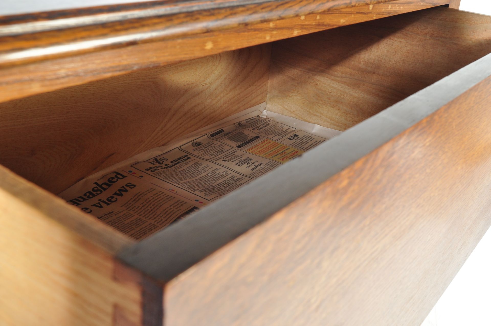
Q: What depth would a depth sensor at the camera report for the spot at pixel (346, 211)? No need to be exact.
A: about 71 centimeters
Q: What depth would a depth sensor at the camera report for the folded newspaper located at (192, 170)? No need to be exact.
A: about 117 centimeters
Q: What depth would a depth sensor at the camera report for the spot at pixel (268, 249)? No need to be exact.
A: about 65 centimeters
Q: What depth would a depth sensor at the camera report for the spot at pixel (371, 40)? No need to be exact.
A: about 129 centimeters
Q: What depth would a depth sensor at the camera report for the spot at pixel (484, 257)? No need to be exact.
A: about 130 centimeters
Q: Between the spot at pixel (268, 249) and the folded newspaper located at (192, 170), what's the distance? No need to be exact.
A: about 54 centimeters
